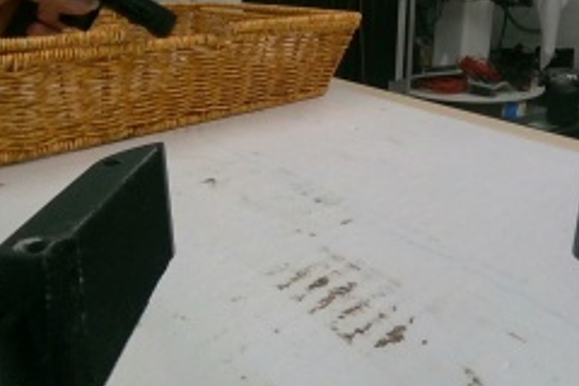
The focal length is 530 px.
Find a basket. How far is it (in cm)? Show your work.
Position in the image: (114, 83)
Edge pixels: (96, 25), (109, 141)
Apparent size = √((109 − 96)² + (141 − 25)²) = 117 px
Actual size ≈ 9.0 cm
Distance = focal length × actual size / apparent size = 530 × 9.0 / 117 = 40.8 cm
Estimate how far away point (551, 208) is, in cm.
30.0
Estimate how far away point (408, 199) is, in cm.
31.3
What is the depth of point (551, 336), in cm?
19.8
